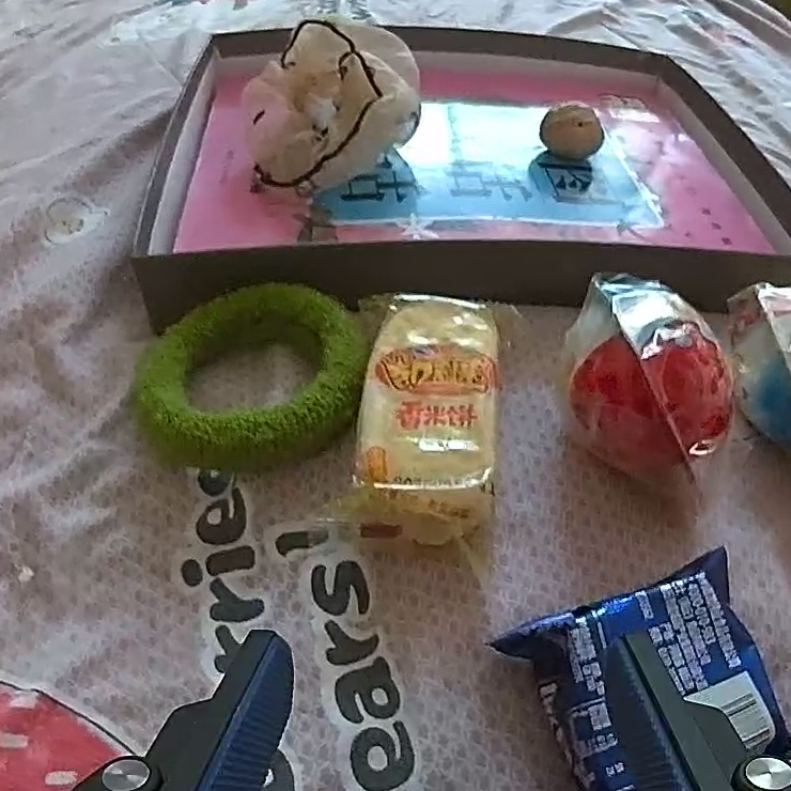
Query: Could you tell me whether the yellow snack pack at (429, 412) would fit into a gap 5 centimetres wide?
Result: Yes.
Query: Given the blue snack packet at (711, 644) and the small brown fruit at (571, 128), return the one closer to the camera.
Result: The blue snack packet.
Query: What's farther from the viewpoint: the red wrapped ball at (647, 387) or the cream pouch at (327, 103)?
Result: The cream pouch.
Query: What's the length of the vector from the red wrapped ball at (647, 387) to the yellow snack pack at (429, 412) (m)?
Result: 0.059 metres.
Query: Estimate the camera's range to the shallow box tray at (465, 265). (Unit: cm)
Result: 22.9 centimetres.
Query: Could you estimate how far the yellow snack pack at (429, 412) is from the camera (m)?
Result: 0.179 metres.
